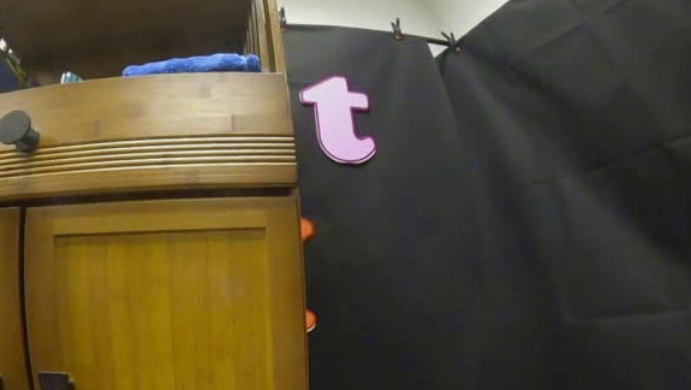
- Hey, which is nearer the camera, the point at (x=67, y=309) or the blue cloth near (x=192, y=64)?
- The point at (x=67, y=309).
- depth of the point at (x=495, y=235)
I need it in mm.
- Approx. 1012 millimetres.
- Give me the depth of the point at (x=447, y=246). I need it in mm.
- Approx. 1104 millimetres.
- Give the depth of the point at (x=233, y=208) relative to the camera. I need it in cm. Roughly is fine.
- Approx. 40 centimetres.
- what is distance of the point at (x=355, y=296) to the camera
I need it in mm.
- Approx. 1027 millimetres.
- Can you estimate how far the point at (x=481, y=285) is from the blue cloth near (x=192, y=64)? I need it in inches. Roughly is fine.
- Approx. 36 inches.
